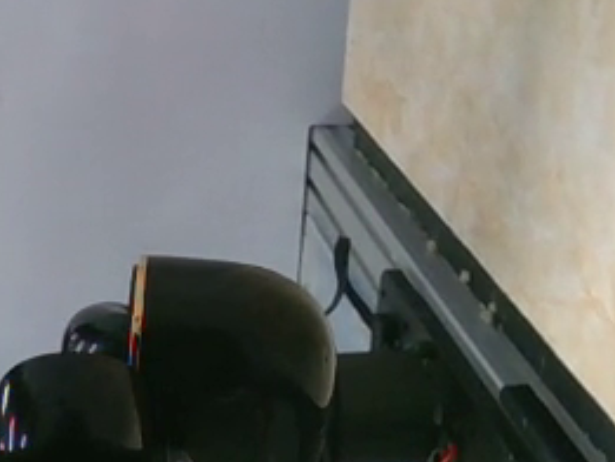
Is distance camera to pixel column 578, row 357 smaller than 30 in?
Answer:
Yes.
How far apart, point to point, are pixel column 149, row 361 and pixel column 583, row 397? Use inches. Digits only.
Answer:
13.0
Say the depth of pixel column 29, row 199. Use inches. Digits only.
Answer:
30.7
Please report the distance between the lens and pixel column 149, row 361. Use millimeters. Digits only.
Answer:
138
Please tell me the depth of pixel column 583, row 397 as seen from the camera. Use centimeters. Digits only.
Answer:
43.7
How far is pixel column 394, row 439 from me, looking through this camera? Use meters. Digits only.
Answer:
0.530
